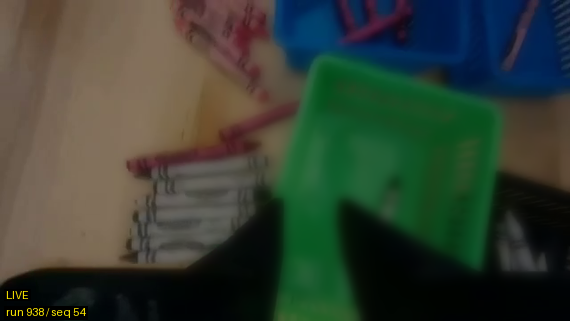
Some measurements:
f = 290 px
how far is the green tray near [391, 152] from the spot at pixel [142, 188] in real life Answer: 7.0 inches.
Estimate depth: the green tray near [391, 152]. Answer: 8.2 inches.
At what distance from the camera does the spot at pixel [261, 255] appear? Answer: 2.5 inches.
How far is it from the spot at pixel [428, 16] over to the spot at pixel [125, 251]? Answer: 10.3 inches.
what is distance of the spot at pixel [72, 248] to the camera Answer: 7.4 inches.
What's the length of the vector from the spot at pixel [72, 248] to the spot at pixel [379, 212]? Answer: 8.2 inches.
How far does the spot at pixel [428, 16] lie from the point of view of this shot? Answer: 7.8 inches.
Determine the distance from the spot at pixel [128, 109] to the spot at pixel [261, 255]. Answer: 7.3 inches.
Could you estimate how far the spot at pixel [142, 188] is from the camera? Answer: 7.8 inches.
